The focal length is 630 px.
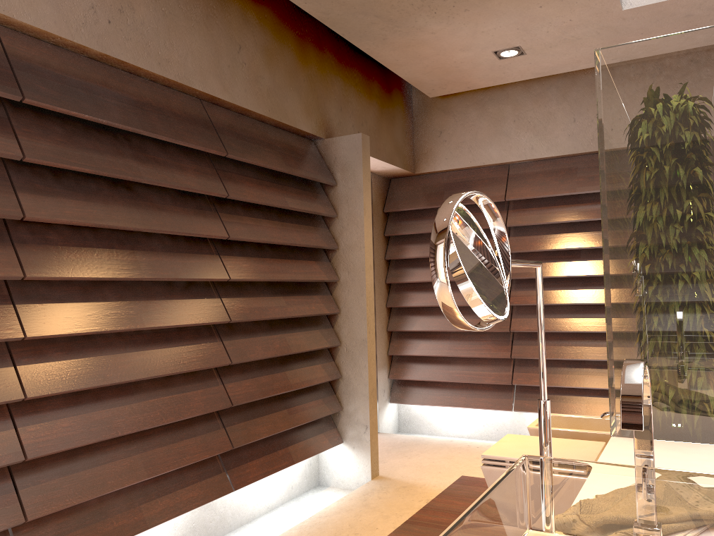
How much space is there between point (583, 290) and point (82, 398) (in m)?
3.29

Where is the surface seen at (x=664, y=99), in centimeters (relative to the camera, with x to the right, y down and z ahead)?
(91, -50, 186)

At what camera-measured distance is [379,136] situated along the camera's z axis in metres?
4.42

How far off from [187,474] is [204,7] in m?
2.08

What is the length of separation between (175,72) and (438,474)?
2.57 meters

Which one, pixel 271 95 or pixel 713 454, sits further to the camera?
pixel 271 95

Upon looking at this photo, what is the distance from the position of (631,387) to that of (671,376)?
3.86 ft

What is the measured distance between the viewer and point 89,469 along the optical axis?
220 cm

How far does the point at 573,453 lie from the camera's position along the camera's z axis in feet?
7.32

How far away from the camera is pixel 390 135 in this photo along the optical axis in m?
4.58

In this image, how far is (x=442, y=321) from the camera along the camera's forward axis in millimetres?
4770

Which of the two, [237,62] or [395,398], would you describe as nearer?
[237,62]

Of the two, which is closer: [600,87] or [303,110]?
[600,87]

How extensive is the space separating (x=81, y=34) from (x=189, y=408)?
150 centimetres

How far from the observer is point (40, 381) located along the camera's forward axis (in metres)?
2.02

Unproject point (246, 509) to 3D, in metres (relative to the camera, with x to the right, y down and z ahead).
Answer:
(-0.55, 1.21, 3.13)

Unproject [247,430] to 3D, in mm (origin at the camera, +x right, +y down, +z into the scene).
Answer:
(-512, 762, 2929)

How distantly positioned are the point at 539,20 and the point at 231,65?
1658mm

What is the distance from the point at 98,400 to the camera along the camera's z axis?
2266 mm

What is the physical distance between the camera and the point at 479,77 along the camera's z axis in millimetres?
4236

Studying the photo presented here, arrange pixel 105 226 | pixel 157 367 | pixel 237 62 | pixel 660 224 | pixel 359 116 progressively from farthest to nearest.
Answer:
1. pixel 359 116
2. pixel 237 62
3. pixel 157 367
4. pixel 105 226
5. pixel 660 224

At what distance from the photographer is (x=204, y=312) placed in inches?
106

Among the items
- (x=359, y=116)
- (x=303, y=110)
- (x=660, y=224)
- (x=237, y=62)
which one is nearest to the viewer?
(x=660, y=224)
